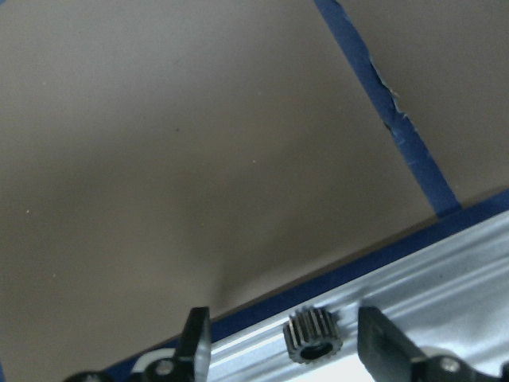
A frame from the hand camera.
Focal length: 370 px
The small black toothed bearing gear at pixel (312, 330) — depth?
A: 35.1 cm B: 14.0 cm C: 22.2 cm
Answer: B
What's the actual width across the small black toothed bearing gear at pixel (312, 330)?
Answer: 2.1 cm
